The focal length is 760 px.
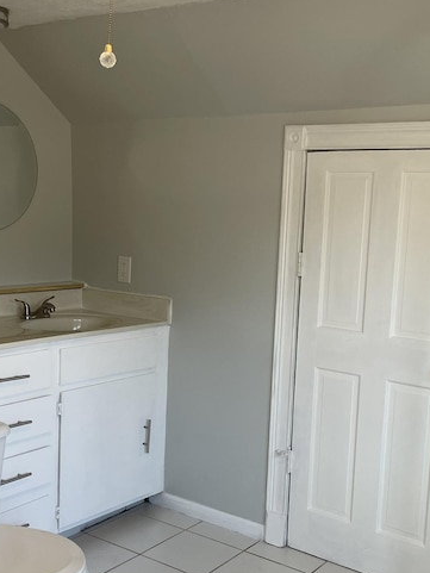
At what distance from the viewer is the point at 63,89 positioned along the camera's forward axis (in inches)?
133

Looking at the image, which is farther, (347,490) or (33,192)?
(33,192)

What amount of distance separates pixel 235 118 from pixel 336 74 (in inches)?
20.8

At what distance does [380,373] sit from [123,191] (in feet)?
4.70

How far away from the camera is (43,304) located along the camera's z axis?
133 inches

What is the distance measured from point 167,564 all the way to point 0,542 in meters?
0.99

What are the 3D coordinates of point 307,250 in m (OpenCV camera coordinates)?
(0.36, -0.14, 2.96)

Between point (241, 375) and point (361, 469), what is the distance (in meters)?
0.62

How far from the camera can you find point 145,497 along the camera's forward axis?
134 inches

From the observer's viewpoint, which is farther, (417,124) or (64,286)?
(64,286)

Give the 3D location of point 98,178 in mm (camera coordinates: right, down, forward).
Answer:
(-545, -502, 3542)

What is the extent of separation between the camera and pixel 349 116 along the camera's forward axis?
284 cm

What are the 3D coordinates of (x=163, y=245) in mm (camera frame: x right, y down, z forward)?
(-227, -177, 3344)

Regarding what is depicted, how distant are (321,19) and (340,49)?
13cm

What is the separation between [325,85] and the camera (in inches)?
109

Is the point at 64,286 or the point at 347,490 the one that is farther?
the point at 64,286

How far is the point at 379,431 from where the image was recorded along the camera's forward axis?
2.84 m

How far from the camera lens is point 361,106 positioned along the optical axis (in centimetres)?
280

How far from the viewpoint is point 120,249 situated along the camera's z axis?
350 centimetres

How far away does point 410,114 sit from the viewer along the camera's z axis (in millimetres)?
2703

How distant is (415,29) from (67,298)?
1.97 m
